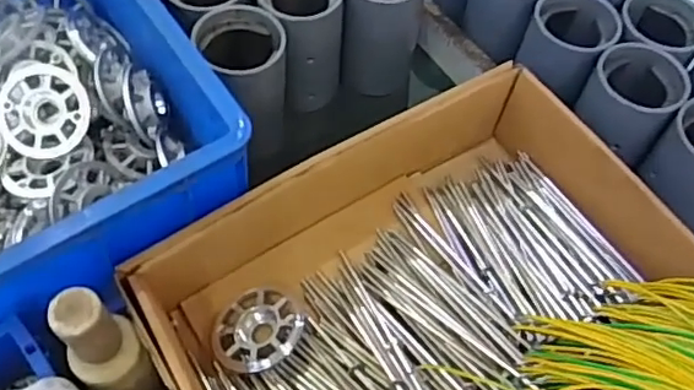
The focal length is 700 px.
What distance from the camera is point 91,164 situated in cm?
56.0

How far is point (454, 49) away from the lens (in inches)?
26.39

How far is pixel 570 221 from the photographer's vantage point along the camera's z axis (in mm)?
591

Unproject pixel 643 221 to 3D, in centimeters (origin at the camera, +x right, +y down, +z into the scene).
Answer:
(22.9, 2.0, 54.7)

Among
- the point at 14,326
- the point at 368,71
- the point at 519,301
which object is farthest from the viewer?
the point at 368,71

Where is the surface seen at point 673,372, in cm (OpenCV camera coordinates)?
(21.4, 11.6, 46.6)

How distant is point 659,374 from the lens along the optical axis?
1.521ft

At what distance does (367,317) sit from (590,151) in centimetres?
22.0

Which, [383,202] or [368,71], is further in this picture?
[368,71]

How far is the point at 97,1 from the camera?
24.89 inches

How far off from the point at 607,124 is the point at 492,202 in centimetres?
11.7

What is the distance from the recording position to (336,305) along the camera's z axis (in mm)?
552

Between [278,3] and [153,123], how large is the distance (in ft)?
0.558

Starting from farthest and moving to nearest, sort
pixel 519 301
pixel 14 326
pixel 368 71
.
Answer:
pixel 368 71 > pixel 519 301 > pixel 14 326

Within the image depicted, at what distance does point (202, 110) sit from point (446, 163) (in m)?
0.232

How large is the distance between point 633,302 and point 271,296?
0.903 feet

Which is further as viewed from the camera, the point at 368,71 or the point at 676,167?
the point at 368,71

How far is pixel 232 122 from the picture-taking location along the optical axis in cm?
49.3

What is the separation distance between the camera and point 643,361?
0.472 meters

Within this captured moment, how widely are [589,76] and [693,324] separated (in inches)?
8.66

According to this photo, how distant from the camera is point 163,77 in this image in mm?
582

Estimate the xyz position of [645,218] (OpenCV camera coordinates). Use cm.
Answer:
(22.9, 1.8, 54.4)
